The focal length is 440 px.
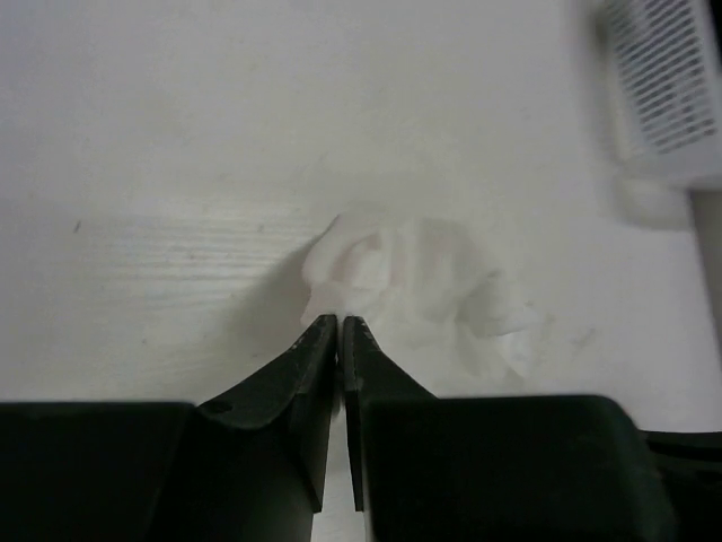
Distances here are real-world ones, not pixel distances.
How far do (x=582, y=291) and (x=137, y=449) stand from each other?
49.8cm

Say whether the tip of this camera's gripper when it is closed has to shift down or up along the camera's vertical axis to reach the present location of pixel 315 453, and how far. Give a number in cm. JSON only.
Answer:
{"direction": "down", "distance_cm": 2.8}

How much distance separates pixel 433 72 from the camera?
0.391 m

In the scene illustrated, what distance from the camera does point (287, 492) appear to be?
7.1cm

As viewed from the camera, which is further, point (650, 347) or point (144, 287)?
point (650, 347)

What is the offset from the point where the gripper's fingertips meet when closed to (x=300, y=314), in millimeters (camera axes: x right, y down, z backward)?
(-28, 7, -131)

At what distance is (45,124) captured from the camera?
22.2cm

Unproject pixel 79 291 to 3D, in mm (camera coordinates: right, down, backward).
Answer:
(-136, 7, -218)

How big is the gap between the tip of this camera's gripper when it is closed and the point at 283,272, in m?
0.137

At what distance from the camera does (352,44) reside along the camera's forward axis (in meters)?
0.344

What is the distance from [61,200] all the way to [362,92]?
0.733ft

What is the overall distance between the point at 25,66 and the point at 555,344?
445 millimetres

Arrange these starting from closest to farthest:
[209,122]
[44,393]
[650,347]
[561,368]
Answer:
[44,393], [209,122], [561,368], [650,347]

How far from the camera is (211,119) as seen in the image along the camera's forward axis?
271mm

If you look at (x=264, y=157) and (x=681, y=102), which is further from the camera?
(x=681, y=102)

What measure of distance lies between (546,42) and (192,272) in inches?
19.36

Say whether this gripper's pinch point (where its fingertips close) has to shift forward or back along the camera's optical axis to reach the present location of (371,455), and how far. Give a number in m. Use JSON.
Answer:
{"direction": "back", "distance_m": 0.102}

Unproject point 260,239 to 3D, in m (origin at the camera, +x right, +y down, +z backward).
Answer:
(-0.058, -0.023, -0.274)

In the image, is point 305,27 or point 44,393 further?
point 305,27

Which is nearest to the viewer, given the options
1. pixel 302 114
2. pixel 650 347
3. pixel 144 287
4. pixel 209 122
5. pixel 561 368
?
pixel 144 287

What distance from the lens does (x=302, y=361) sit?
0.334 ft

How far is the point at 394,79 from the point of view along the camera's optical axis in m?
0.363

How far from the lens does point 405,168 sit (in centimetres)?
35.2

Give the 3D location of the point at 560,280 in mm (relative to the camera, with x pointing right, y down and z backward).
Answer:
(208, 3, -440)

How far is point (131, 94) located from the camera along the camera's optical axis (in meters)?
0.248

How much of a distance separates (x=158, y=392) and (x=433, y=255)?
0.220m

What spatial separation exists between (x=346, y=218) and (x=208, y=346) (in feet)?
0.423
